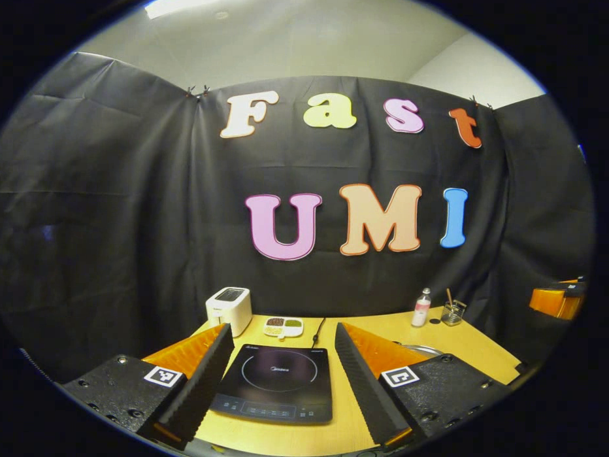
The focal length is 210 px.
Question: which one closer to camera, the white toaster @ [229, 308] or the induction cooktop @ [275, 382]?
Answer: the induction cooktop

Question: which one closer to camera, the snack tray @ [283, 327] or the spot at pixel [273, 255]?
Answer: the snack tray @ [283, 327]

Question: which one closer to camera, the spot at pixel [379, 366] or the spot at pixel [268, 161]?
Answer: the spot at pixel [379, 366]

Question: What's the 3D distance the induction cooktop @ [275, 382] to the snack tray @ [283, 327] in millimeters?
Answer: roughly 349 mm

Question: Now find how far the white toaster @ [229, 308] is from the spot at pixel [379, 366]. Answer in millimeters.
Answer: roughly 645 mm

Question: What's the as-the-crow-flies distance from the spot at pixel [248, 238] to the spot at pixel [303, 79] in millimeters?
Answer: roughly 949 mm

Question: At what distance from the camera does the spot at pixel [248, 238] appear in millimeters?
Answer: roughly 849 mm

